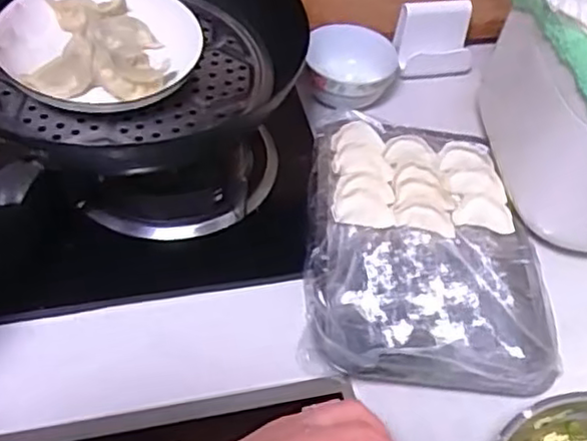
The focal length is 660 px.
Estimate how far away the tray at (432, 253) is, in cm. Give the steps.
Opposite edges: (432, 130), (432, 388)
Real size ~ 23.9 cm
Size in the image = 388 - 130 = 258 px
Distance from the camera = focal length * real size / size in the image = 660 * 23.9 / 258 = 61.1 cm
